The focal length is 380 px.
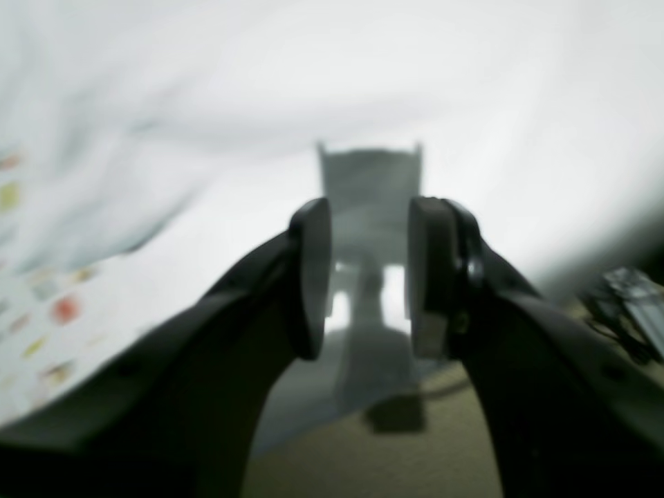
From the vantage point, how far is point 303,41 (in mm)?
136

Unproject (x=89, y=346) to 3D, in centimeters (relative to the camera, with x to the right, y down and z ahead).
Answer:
(-11.9, 4.8, 20.2)

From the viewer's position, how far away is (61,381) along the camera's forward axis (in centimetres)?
21.4

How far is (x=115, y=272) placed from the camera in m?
0.19

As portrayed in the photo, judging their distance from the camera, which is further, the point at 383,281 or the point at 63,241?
the point at 63,241

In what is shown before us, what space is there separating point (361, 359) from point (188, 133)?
0.375 feet

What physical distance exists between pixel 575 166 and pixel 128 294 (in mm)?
192

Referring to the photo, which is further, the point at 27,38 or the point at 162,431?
the point at 27,38

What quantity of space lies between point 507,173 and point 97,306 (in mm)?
193

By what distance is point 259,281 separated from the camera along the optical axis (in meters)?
0.09

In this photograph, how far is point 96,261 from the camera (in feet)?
0.63

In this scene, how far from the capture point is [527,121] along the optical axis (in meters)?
0.11

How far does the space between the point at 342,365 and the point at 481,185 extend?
0.09 m

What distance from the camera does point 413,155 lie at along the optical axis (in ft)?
0.42

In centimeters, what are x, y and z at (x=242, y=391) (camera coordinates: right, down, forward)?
(-1.8, 3.0, 8.1)

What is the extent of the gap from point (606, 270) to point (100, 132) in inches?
8.19

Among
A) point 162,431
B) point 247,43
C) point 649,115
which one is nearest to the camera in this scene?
point 162,431

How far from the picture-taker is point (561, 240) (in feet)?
0.37

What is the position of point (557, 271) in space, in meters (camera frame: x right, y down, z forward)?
(0.075, 0.007, 0.116)

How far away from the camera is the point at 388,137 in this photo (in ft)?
0.43

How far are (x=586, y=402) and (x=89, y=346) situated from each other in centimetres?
22.0

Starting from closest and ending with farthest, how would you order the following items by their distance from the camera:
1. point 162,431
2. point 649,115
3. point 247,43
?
point 162,431 → point 649,115 → point 247,43

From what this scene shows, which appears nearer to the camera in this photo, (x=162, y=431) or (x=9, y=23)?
(x=162, y=431)
